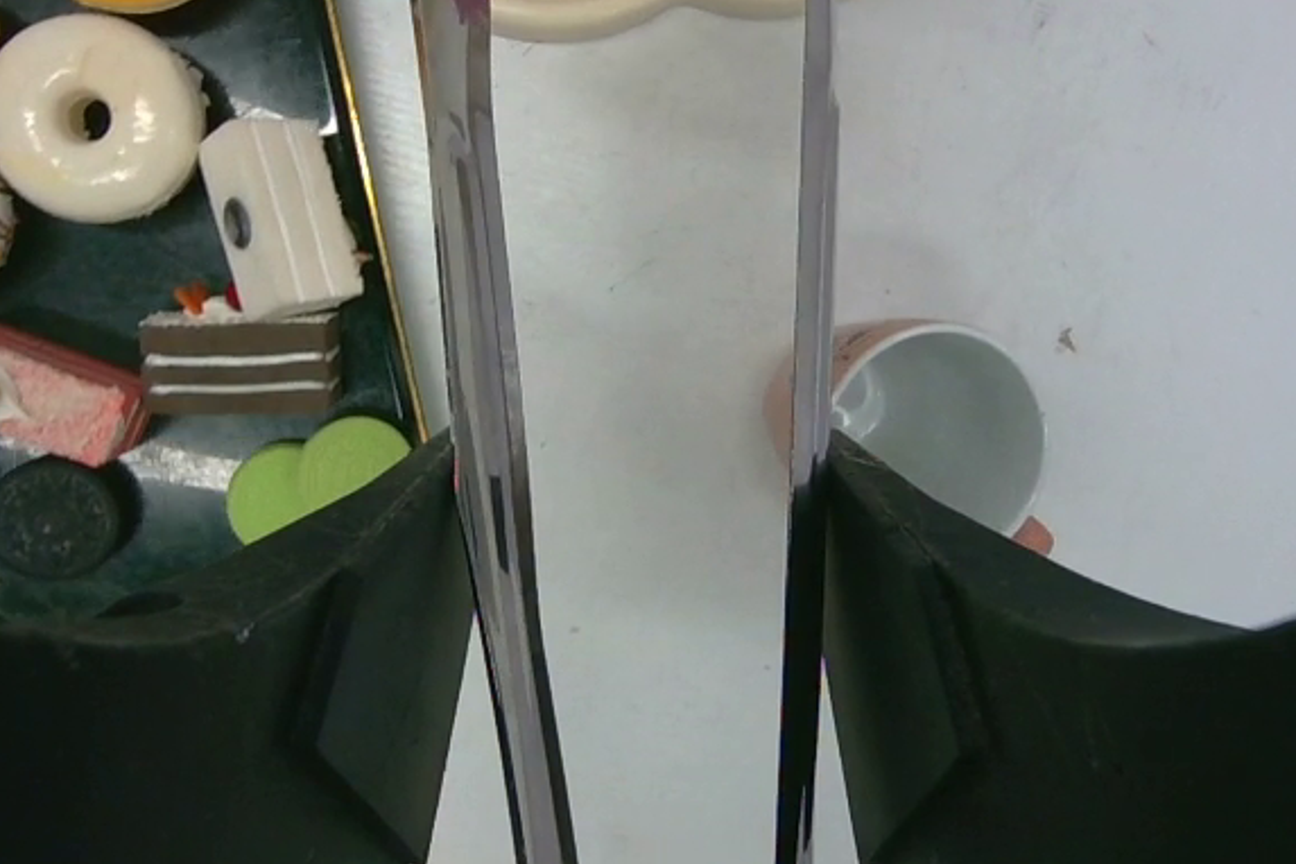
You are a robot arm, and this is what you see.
Operator: On screen, is the chocolate cake slice located at (218, 360) positioned down or up compared with the cream donut located at (91, 111)?
Robot: down
Operator: Is the pink cake slice located at (82, 405) down or up from the cream donut located at (91, 111), going by the image?
Robot: down
Operator: Is the chocolate cake slice located at (218, 360) too wide for a parallel gripper with a 50mm stroke? Write 1 for yes and 0 for no.
Robot: 0
Operator: Image-space vertical direction needed to move the chocolate cake slice located at (218, 360) onto the dark round cookie located at (50, 514): up or down?
Robot: down
